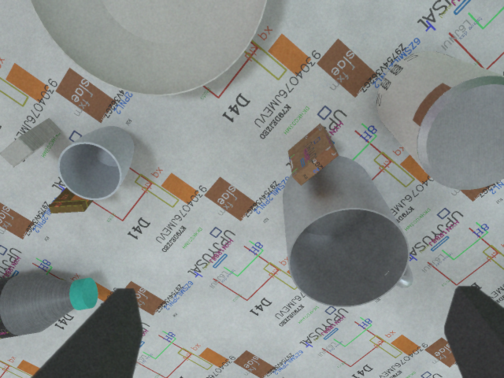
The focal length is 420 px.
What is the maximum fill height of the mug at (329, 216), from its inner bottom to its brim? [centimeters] 10.0 centimetres.
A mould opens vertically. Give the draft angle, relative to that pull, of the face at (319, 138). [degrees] 0 deg.
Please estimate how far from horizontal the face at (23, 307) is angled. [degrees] 37 deg.
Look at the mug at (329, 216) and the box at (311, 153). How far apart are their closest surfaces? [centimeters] 0.7 centimetres.
